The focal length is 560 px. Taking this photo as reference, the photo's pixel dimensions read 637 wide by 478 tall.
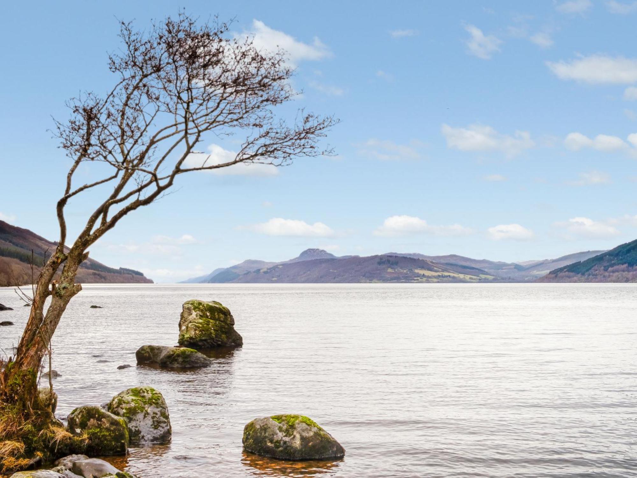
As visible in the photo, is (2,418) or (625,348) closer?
(2,418)

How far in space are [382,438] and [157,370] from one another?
19.7m

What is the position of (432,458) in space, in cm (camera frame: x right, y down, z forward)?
(346, 667, 1698)

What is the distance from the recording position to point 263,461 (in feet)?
54.6

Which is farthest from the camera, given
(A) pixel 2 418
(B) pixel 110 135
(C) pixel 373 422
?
(C) pixel 373 422

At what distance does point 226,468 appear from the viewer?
16031 millimetres

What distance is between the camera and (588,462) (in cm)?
1641

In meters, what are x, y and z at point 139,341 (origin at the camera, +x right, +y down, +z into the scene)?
(-17.02, 9.71, 53.09)

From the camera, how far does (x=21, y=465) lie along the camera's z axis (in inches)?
565

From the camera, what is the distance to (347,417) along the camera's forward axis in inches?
878

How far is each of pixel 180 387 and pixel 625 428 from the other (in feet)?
65.9

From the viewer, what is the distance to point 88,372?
33.5 metres

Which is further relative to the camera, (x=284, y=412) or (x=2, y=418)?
(x=284, y=412)

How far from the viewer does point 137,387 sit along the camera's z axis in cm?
2041

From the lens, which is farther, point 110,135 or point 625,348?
point 625,348

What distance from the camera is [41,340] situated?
16.1 m

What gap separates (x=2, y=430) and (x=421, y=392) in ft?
61.4

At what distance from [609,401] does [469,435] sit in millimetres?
9399

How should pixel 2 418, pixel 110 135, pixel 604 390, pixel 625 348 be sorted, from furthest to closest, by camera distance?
pixel 625 348, pixel 604 390, pixel 110 135, pixel 2 418

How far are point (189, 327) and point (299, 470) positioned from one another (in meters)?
30.8

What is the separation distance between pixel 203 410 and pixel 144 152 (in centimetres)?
1152

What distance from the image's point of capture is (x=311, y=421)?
1781 cm

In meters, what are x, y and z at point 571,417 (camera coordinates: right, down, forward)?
(9.94, 7.03, 21.92)
